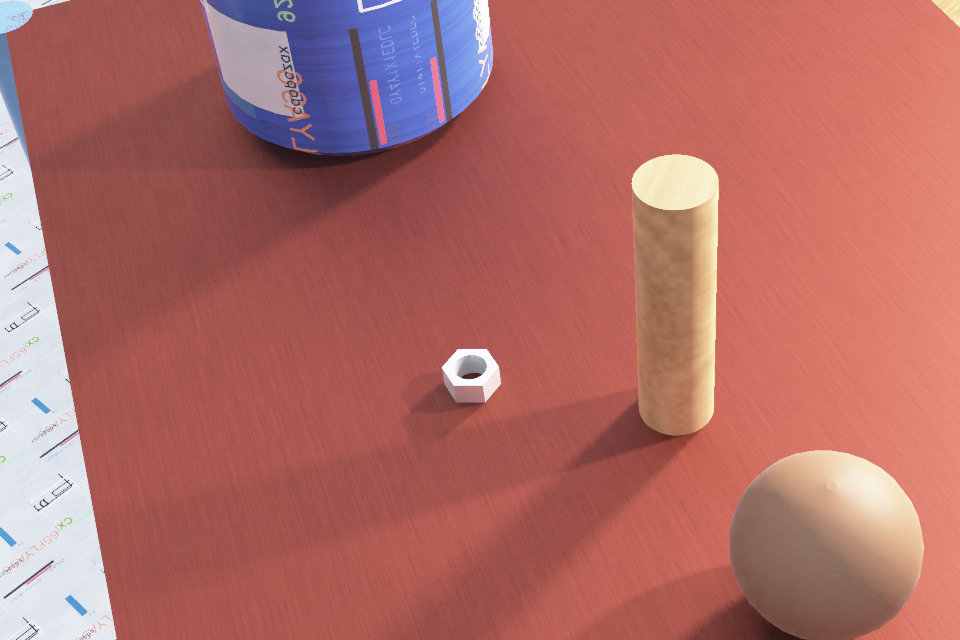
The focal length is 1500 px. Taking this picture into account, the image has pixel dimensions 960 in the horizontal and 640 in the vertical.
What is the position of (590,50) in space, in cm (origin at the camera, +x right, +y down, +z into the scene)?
(3.6, -8.8, 49.0)

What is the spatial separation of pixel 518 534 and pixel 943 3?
1.080m

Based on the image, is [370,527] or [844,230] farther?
[844,230]

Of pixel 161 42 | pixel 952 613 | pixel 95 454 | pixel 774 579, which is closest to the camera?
pixel 774 579

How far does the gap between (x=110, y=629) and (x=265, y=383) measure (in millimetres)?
1784

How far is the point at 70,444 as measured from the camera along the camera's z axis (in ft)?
7.629

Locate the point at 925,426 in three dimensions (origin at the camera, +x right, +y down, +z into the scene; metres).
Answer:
(0.109, 0.026, 0.366)

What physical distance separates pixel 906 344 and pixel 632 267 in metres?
0.077

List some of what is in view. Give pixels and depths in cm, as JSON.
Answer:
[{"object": "cylinder", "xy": [675, 291], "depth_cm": 33.7}]

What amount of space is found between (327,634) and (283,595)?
1.6 cm

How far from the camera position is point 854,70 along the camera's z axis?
1.540 ft

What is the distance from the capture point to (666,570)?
343 millimetres

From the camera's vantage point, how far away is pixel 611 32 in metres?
0.496

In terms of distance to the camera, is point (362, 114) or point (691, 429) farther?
point (362, 114)

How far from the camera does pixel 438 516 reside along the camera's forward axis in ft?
1.184

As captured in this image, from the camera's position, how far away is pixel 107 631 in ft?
6.794

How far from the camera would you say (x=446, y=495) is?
1.198 feet

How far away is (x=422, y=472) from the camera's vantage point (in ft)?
1.217
